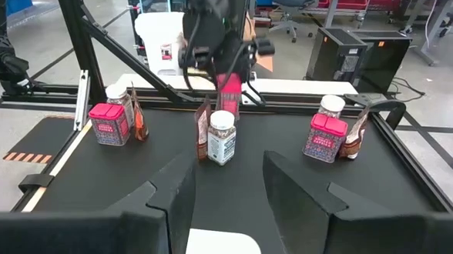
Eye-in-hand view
Along the gripper's pointing direction, would the white cap at [223, 118] lie beyond a 26 inches advance? Return JSON.
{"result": false}

Is the gripper pointing at the white cap at [223, 118] tightly enough, meaning within 2 inches? Return JSON.
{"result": false}

